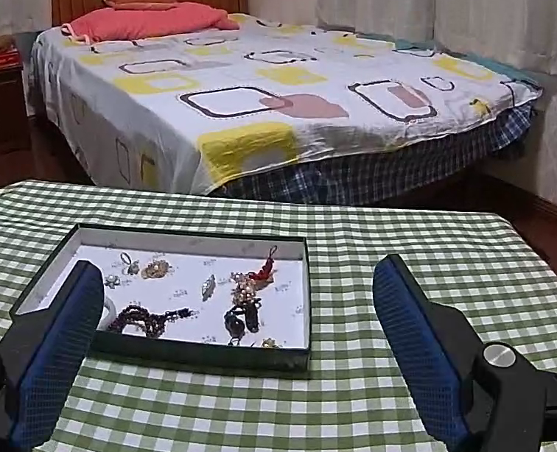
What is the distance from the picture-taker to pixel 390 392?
428 millimetres

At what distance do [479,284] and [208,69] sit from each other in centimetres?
110.3

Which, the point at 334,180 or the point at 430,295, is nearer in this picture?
the point at 430,295

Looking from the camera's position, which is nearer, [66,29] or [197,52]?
[197,52]

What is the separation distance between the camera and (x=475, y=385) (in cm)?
8.2

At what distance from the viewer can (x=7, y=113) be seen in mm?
2048

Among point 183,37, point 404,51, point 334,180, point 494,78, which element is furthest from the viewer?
point 183,37

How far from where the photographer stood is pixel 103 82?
4.120 feet

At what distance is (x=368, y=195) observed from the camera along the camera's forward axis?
1.147 meters

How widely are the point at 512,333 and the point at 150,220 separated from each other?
1.874 ft

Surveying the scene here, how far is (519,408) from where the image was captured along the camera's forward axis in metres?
0.072

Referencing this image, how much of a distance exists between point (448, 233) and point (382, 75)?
86.4 cm

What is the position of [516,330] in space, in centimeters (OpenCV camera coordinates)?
(29.4, 13.9, 49.6)

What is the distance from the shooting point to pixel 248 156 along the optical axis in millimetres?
873

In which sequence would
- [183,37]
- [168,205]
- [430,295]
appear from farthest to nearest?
[183,37]
[168,205]
[430,295]

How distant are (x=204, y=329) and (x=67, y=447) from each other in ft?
0.682

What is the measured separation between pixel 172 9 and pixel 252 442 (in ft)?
7.986

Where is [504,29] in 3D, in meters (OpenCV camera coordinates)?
(0.915, -0.732, 1.503)

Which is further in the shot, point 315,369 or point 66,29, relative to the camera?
point 66,29

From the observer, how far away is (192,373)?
1.454ft

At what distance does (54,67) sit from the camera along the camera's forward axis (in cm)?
180.1

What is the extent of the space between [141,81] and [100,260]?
2.511 ft

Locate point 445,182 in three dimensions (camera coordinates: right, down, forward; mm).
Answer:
(542, -127, 1394)
